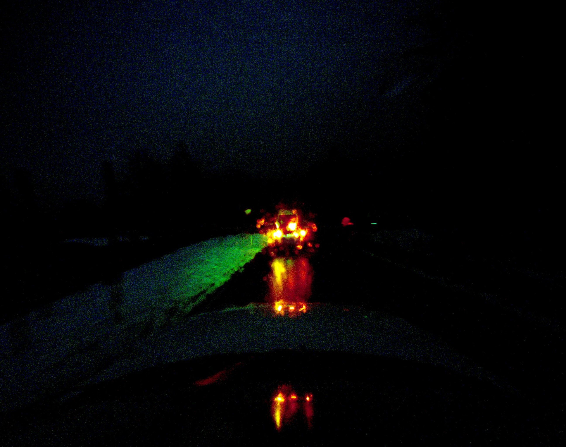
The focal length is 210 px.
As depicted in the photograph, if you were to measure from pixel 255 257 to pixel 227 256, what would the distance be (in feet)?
4.41

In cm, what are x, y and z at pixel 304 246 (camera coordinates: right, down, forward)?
(95, 130, 1138)

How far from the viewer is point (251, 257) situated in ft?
29.0

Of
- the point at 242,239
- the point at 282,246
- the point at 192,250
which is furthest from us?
the point at 242,239

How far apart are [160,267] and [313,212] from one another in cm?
5780

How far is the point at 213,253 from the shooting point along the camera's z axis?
29.4ft

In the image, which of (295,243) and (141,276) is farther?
(295,243)

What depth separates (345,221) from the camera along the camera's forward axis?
30708 millimetres

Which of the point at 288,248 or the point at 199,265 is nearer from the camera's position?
the point at 199,265

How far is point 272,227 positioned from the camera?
11149 mm

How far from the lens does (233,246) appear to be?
11370mm

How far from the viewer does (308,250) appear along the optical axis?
37.3 feet

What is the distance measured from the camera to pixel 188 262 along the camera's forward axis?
23.2 feet

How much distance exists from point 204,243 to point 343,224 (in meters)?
22.2

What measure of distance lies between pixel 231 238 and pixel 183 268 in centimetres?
972

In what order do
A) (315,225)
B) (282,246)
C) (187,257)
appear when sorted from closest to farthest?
(187,257)
(282,246)
(315,225)

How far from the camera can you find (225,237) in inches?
682

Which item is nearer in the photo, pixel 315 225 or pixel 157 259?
pixel 157 259

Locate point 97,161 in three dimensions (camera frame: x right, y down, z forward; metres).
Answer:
(-2.48, -0.78, 2.77)

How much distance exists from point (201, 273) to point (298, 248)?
20.4ft

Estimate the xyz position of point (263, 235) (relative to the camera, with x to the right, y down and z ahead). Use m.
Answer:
(-2.15, 1.25, 19.61)

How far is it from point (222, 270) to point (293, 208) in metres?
13.5

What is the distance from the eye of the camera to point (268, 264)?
7.69m
